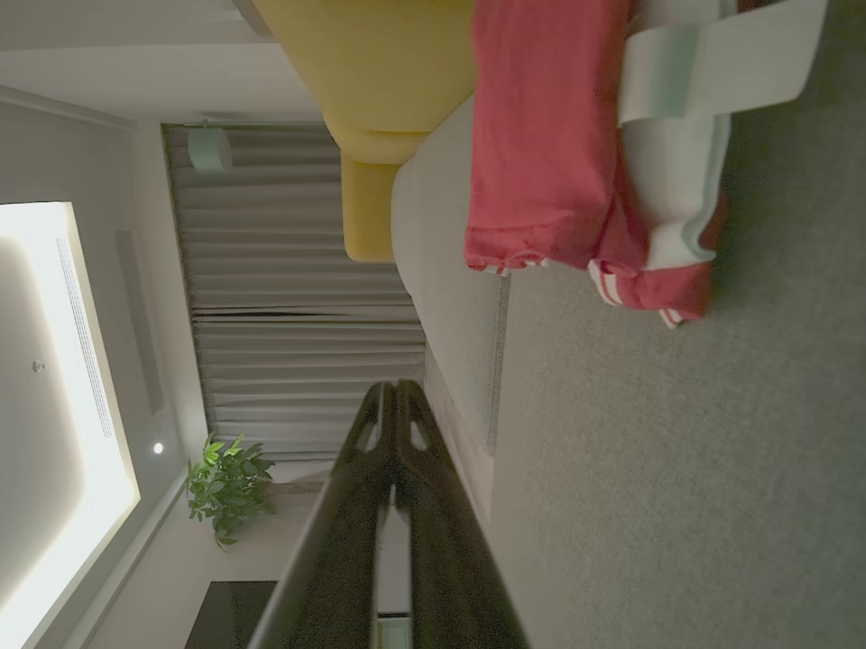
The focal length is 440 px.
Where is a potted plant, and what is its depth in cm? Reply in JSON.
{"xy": [228, 479], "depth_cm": 352.7}
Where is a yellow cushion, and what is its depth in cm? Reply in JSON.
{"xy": [368, 178], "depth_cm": 262.4}
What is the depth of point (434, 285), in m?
0.853
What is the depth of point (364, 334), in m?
3.924
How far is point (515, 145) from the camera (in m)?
0.192
